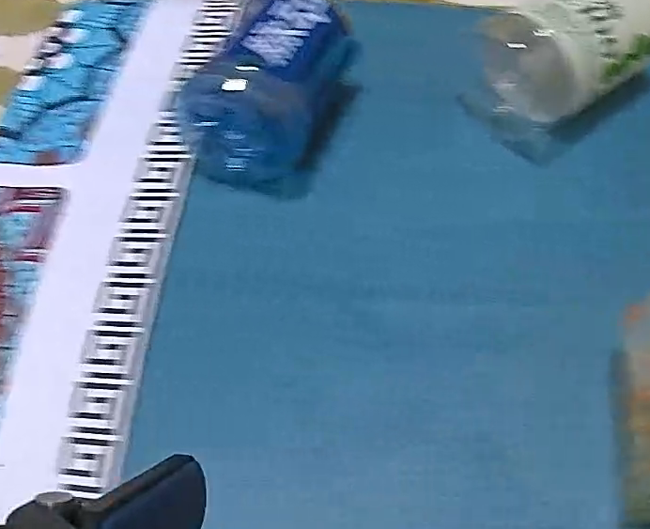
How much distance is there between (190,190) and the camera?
13.39 inches

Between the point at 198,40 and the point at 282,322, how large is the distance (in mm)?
198

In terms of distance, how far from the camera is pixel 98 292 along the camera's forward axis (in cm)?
31.1

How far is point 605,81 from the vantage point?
32.4 centimetres

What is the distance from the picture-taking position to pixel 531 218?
0.32 metres

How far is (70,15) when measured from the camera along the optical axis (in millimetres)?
428

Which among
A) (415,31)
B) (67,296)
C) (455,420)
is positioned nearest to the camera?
(455,420)

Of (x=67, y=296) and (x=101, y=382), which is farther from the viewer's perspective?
(x=67, y=296)

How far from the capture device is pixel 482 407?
27.1cm

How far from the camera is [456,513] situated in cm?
24.9

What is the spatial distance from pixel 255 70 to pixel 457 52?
0.14 metres

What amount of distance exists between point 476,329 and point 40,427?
191 millimetres

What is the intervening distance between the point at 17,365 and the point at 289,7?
0.678ft

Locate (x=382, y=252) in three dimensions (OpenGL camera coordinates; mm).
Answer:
(26, 5, -315)

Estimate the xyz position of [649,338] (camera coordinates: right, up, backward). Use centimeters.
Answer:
(11.8, -2.7, -23.5)

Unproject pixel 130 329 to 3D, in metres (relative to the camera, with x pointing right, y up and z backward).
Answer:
(-0.086, -0.027, -0.300)

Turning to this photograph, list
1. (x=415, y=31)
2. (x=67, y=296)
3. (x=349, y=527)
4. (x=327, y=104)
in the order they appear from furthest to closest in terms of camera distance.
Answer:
(x=415, y=31)
(x=327, y=104)
(x=67, y=296)
(x=349, y=527)

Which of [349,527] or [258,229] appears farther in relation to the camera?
[258,229]

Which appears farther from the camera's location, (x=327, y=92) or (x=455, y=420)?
(x=327, y=92)

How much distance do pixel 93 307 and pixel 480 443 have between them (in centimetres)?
17.9

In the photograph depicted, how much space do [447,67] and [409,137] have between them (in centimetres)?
5.9

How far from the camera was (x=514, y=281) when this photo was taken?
0.992ft

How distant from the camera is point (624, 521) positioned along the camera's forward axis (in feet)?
0.79
